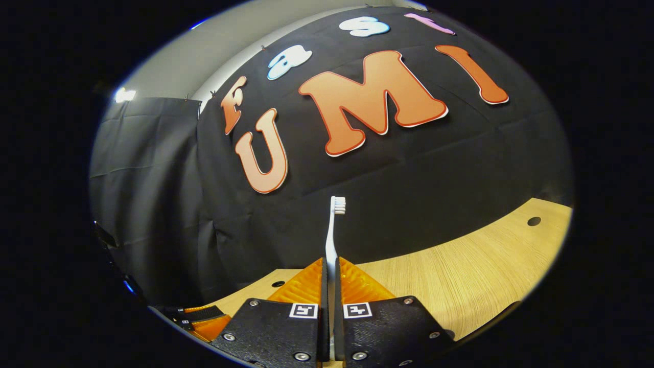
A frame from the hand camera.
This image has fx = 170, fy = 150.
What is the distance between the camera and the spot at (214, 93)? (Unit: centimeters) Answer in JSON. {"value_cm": 72.6}
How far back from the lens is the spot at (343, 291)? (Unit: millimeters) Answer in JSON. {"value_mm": 88}
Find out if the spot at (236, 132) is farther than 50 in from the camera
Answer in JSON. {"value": false}
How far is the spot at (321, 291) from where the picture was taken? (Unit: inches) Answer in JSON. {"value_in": 3.5}
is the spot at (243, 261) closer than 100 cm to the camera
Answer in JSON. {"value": true}
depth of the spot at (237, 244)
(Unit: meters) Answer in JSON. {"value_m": 0.719}
